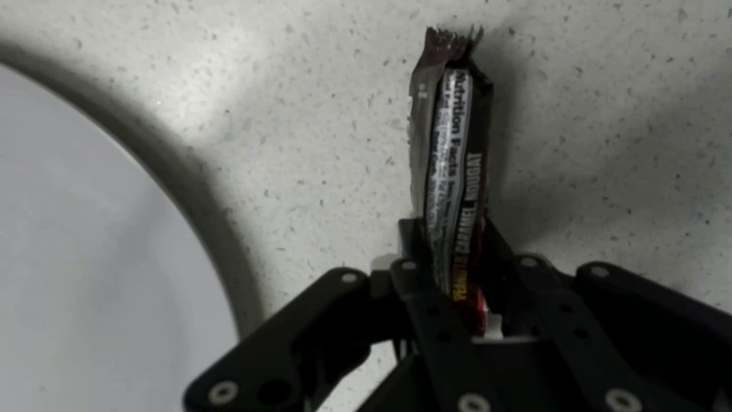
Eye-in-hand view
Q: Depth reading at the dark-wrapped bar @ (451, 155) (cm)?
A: Approximately 13.5 cm.
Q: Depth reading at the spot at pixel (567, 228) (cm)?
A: Approximately 17.4 cm.
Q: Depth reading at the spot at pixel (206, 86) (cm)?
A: Approximately 16.4 cm.
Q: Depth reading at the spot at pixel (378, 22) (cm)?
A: Approximately 15.3 cm.
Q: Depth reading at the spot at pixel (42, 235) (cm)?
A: Approximately 18.5 cm.
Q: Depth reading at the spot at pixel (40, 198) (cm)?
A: Approximately 17.9 cm.
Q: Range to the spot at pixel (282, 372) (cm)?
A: Approximately 8.5 cm.
